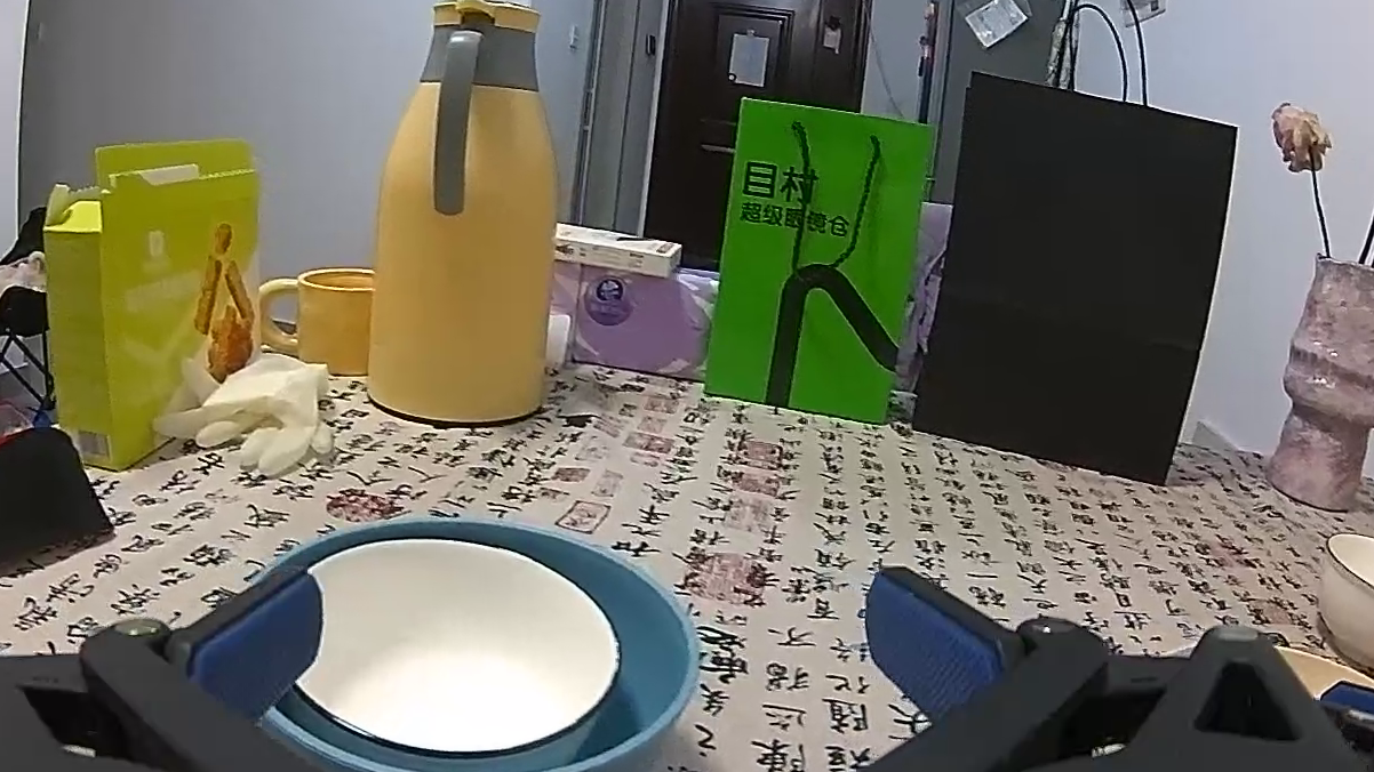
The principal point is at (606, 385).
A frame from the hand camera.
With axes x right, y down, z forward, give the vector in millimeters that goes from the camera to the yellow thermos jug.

(-99, -77, 627)

